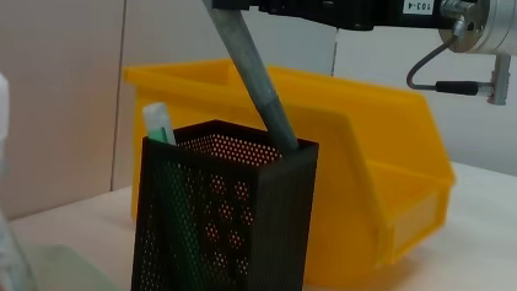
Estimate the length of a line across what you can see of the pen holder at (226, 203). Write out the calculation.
Real size ~ 9.6 cm
Edges: (136, 236), (304, 255)
Size in pixels = sqrt((304 - 136)**2 + (255 - 236)**2) = 169 px
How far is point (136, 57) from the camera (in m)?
0.642
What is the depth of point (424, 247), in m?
0.595
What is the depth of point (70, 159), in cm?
59.5
